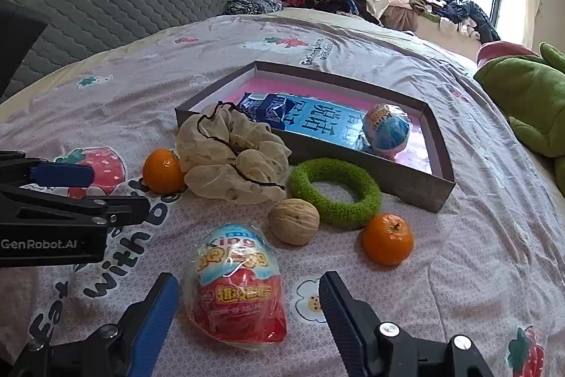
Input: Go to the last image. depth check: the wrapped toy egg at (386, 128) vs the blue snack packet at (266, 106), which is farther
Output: blue snack packet
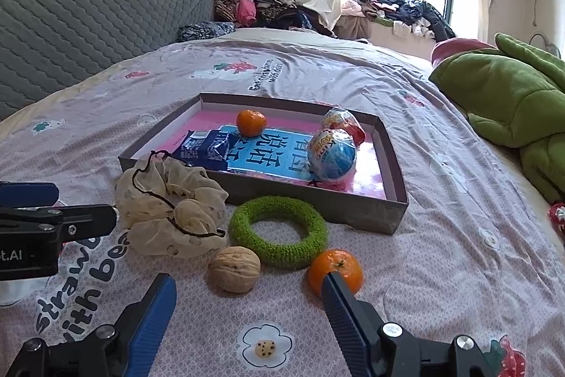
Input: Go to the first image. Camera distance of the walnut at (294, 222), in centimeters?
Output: 17.4
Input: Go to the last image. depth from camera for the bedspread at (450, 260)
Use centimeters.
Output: 20.1
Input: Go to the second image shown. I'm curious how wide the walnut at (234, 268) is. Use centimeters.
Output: 3.6
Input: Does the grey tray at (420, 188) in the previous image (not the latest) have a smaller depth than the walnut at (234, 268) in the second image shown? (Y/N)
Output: N
